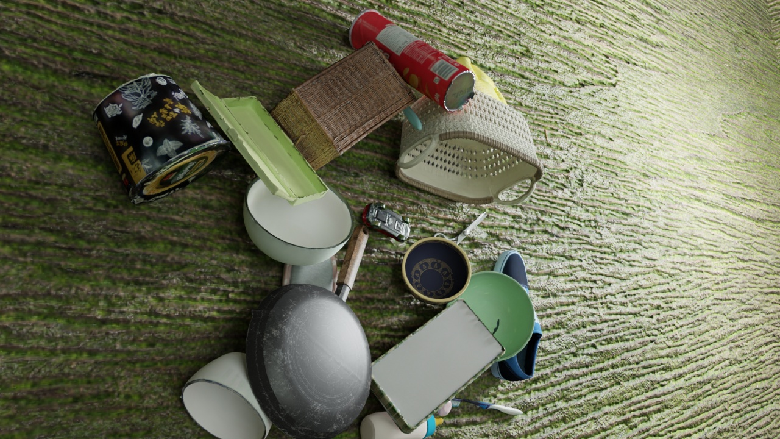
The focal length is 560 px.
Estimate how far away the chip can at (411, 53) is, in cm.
88.0
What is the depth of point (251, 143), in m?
0.719
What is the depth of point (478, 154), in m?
0.885
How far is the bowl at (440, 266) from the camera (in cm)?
92.7
